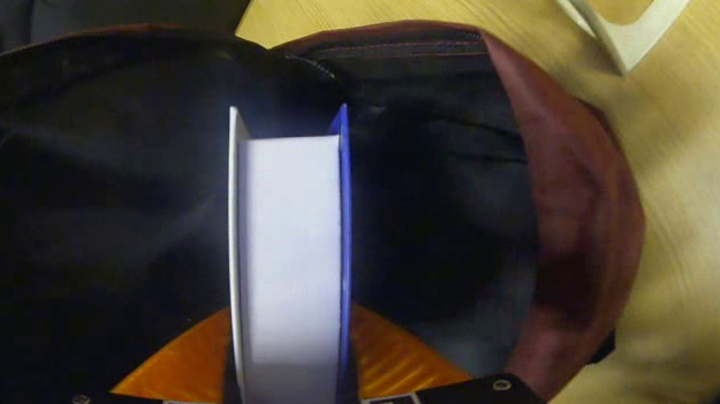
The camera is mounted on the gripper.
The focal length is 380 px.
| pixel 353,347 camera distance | 4.5 inches |
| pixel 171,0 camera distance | 14.9 inches |
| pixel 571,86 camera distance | 7.7 inches |
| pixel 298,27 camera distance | 15.9 inches |
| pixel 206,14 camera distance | 17.6 inches |
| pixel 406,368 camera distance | 4.0 inches |
